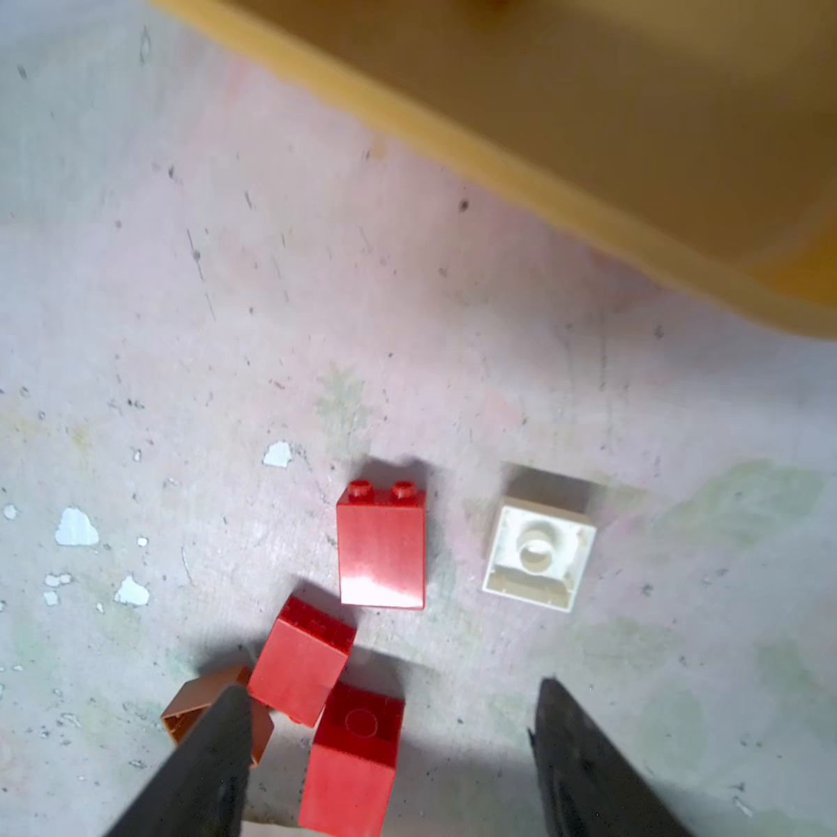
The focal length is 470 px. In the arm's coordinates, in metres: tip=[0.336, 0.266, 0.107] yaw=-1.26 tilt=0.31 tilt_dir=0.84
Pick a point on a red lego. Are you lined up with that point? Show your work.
Red lego: at (381, 518)
Spot straight below the gripper: (414, 537)
Gap right in the picture ≈ -0.012 m
Gap up in the picture ≈ 0.006 m
Picture right, in the arm's axes = (cos(yaw), sin(yaw)) = (cos(-1.26), sin(-1.26)) = (0.306, -0.952)
Picture up, in the arm's axes = (-sin(yaw), cos(yaw)) = (0.952, 0.306)
Move = gap right × picture right + gap up × picture up = -0.012 × (0.306, -0.952) + 0.006 × (0.952, 0.306) = (0.002, 0.013) m
Target = tip + move = (0.336, 0.266) + (0.002, 0.013) = (0.338, 0.279) m
Distance to move = √(0.002² + 0.013²) = 0.013 m
Lined up (within 0.02 m)? 0.013 < 0.02, so yes
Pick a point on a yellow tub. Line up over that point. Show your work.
Yellow tub: at (799, 152)
Spot straight below the gripper: (414, 537)
Gap right in the picture ≈ 0.111 m
Gap up in the picture ≈ 0.118 m
Picture right, in the arm's axes = (cos(yaw), sin(yaw)) = (cos(-1.26), sin(-1.26)) = (0.306, -0.952)
Picture up, in the arm's axes = (-sin(yaw), cos(yaw)) = (0.952, 0.306)
Move = gap right × picture right + gap up × picture up = 0.111 × (0.306, -0.952) + 0.118 × (0.952, 0.306) = (0.146, -0.070) m
Target = tip + move = (0.336, 0.266) + (0.146, -0.070) = (0.482, 0.196) m
Distance to move = √(0.146² + (-0.070)²) = 0.162 m
Lined up before moving (within 0.02 m)? 0.162 ≥ 0.02, so no
